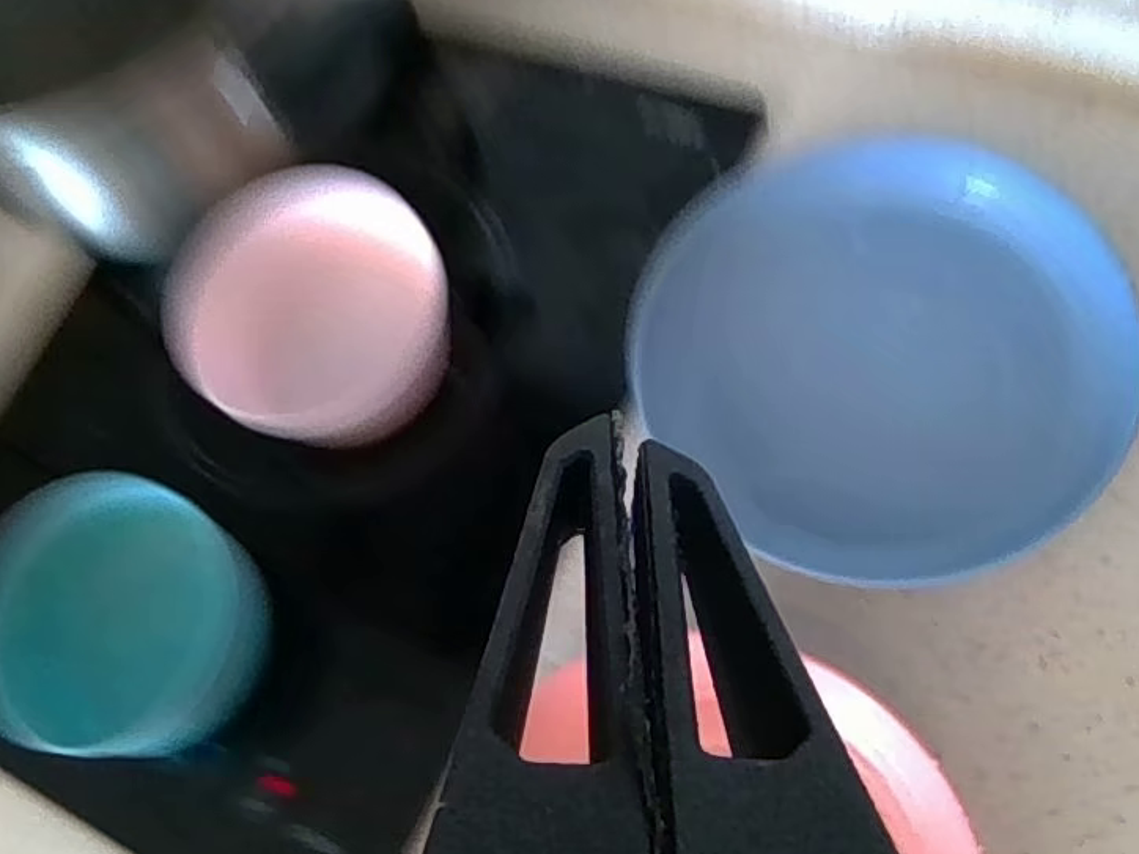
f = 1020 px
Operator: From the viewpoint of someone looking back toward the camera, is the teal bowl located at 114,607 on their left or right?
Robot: Right
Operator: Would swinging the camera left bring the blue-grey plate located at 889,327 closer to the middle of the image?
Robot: No
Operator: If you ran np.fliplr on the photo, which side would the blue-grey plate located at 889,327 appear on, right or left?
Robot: Left
